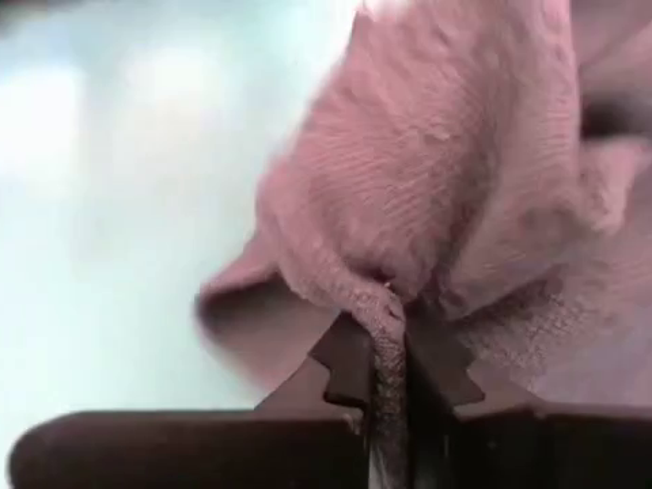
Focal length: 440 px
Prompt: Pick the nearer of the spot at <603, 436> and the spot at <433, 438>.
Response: The spot at <603, 436>

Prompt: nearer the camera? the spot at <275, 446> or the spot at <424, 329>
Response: The spot at <275, 446>

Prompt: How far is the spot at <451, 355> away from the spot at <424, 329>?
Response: 1.2 cm

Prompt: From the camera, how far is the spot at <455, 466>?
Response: 5.5 cm

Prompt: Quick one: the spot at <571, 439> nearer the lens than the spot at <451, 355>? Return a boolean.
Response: True

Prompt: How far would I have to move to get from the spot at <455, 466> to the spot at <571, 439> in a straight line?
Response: 2.5 cm

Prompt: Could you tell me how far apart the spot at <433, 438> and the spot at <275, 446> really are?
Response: 3.7 cm

